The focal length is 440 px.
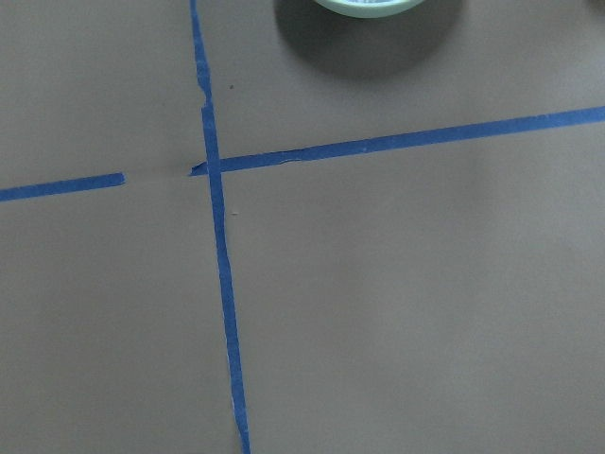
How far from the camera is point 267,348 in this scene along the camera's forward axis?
330 millimetres

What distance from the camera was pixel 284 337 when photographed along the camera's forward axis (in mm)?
329

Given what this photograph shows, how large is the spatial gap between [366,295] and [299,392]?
89mm

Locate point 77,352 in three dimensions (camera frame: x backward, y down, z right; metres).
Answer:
(-0.347, 0.101, -0.180)

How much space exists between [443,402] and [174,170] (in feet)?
0.865

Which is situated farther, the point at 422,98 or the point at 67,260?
the point at 67,260

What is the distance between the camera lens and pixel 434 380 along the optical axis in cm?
31.7

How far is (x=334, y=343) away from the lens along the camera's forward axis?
325 millimetres

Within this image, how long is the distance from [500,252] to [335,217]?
120mm

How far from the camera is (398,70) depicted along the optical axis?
31.5 cm

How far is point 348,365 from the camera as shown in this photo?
1.063 ft

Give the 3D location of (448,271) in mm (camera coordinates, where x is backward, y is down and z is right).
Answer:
(-314, 33, 104)

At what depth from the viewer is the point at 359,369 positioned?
323 mm

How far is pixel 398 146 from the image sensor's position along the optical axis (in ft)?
1.038

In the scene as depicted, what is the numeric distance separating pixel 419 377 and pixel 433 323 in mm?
41

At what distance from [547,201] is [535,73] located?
90 mm

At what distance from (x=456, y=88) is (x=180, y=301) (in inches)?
10.15

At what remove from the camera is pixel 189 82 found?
0.332 meters

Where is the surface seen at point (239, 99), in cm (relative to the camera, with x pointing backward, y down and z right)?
(-32.8, -9.4, -4.8)

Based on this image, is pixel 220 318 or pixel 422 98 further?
pixel 220 318

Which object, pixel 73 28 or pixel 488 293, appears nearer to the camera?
pixel 488 293
